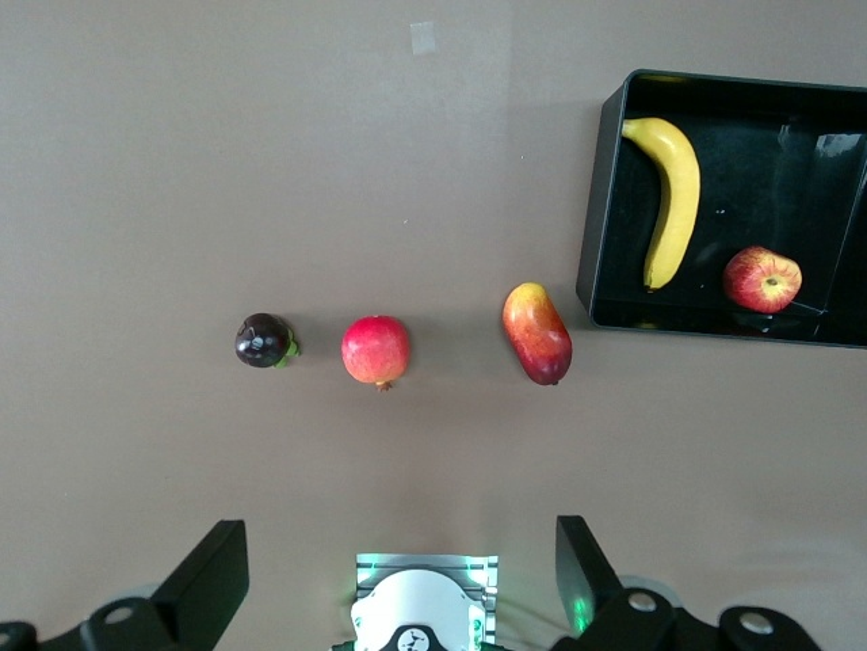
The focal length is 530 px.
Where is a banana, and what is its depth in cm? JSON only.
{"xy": [657, 136], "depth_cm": 53.7}
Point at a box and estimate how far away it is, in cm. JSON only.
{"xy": [780, 148], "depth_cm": 57.4}
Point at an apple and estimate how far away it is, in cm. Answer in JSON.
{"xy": [760, 278], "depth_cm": 54.8}
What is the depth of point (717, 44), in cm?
54.7
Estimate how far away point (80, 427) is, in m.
0.674
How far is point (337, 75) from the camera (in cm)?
55.5
